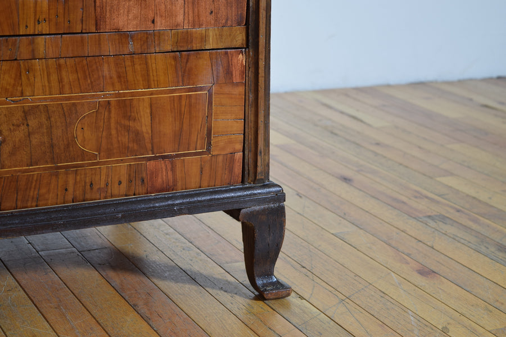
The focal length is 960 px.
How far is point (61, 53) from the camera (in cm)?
127.7
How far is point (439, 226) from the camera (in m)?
1.74
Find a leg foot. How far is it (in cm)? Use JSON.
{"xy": [264, 248], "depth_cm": 145.0}
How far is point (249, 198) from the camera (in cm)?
141.5
